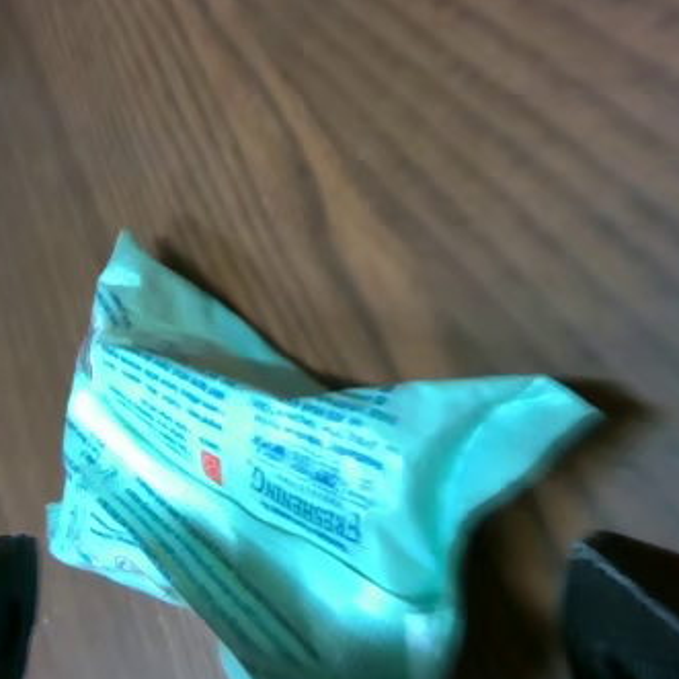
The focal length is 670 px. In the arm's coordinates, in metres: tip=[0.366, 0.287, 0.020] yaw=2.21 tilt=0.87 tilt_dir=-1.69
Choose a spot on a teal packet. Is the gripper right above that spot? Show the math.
Teal packet: at (277, 499)
Spot straight below the gripper: (345, 560)
Gap right in the picture ~ -0.013 m
Gap up in the picture ~ 0.008 m
Picture right, in the arm's axes = (cos(yaw), sin(yaw)) = (cos(2.21), sin(2.21)) = (-0.597, 0.803)
Picture up, in the arm's axes = (-sin(yaw), cos(yaw)) = (-0.803, -0.597)
Move = gap right * picture right + gap up * picture up = -0.013 * (-0.597, 0.803) + 0.008 * (-0.803, -0.597) = (0.001, -0.015) m
Goal = tip + move = (0.366, 0.287) + (0.001, -0.015) = (0.367, 0.272) m
Distance to move = sqrt(0.001**2 + (-0.015)**2) = 0.015 m
Lined up (within 0.02 m)? 0.015 < 0.02, so yes
